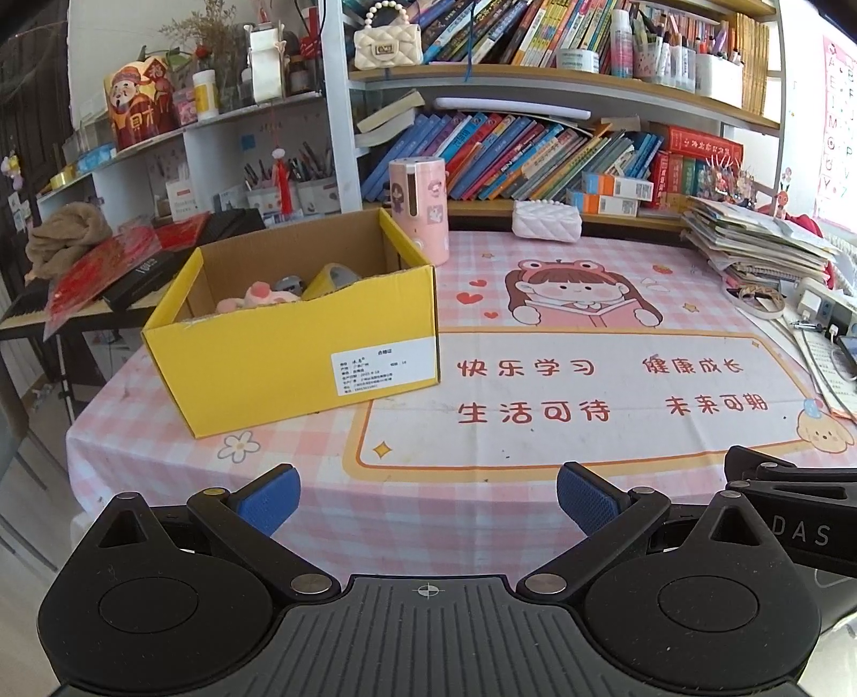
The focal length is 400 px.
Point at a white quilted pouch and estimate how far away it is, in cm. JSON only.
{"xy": [547, 224], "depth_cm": 63.8}
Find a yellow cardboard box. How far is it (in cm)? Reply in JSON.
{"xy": [300, 349], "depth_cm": 30.1}
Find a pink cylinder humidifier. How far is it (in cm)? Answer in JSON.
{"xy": [419, 212], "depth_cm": 53.0}
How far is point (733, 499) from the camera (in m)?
0.075
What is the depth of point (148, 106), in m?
0.626
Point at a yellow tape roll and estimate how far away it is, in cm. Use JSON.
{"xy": [330, 279], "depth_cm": 36.8}
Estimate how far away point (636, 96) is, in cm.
60.6
